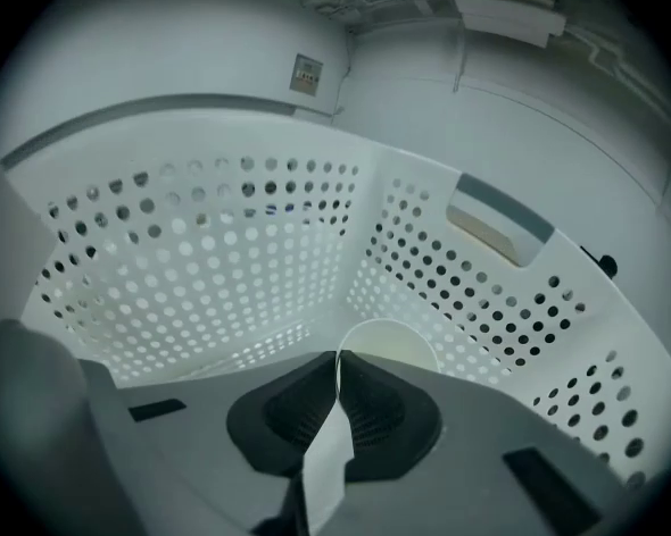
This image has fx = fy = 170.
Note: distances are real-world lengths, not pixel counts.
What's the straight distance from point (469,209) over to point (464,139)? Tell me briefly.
Roughly 79.7 cm in a straight line.
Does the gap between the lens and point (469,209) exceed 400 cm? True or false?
False.
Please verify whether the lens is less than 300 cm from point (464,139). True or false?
True.
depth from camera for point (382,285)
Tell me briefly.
Around 19.0 cm.
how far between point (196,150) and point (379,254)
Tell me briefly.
~17.9 cm
